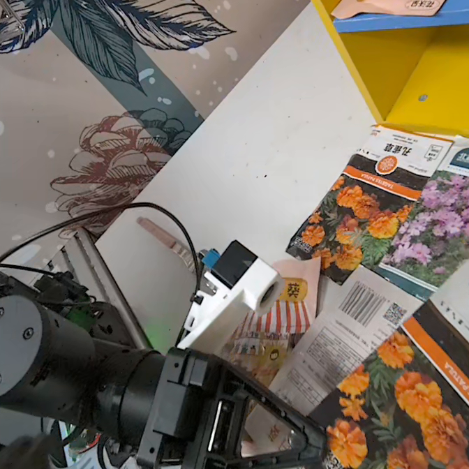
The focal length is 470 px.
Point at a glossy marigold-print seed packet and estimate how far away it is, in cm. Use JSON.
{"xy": [345, 234], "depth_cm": 47.7}
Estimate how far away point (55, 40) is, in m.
0.692
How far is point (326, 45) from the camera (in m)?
0.707
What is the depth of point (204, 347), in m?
0.329
